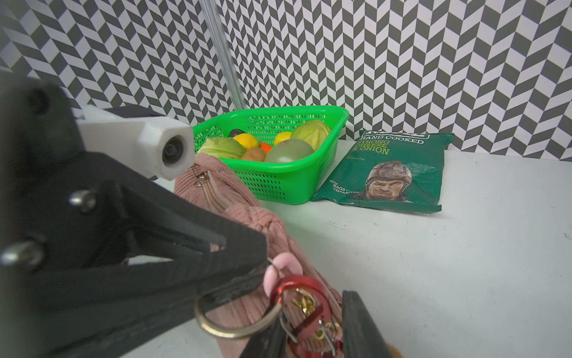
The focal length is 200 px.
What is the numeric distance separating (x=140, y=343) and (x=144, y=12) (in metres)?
0.681

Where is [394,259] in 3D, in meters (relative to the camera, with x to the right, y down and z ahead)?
(0.117, 0.082, 0.242)

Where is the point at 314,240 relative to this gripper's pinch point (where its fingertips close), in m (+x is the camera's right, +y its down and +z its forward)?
(0.019, 0.021, 0.187)

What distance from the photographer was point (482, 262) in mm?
222

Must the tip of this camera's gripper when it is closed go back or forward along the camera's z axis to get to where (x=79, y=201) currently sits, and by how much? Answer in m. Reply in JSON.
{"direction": "back", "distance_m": 0.022}

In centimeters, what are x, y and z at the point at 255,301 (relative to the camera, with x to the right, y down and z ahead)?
(-2.2, 5.6, 10.4)

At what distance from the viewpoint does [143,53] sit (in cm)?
49.8

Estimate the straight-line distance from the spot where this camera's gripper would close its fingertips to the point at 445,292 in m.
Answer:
0.191

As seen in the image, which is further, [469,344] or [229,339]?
[469,344]

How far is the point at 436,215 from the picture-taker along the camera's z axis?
283 mm

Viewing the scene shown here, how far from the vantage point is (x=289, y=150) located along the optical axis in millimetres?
322

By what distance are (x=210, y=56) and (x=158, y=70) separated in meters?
0.171

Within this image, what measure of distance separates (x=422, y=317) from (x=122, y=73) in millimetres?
708

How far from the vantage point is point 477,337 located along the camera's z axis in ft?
0.571

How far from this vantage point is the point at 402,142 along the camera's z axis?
0.377 m

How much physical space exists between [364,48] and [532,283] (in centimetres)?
42.8

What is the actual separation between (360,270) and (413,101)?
35.4 cm

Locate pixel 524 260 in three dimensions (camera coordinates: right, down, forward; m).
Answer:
(0.248, 0.076, 0.217)

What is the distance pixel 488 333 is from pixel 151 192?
0.274 m

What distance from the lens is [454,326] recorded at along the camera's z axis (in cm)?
18.3

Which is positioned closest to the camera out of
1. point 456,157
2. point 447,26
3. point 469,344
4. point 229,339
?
point 229,339

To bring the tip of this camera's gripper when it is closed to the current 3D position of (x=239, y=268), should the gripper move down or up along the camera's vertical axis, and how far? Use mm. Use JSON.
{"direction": "up", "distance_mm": 21}

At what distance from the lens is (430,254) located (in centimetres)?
24.0

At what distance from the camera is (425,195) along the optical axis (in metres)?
0.283

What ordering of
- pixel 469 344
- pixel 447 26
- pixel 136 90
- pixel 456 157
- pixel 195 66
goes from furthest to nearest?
pixel 195 66, pixel 136 90, pixel 456 157, pixel 447 26, pixel 469 344

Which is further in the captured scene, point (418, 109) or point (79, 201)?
point (418, 109)
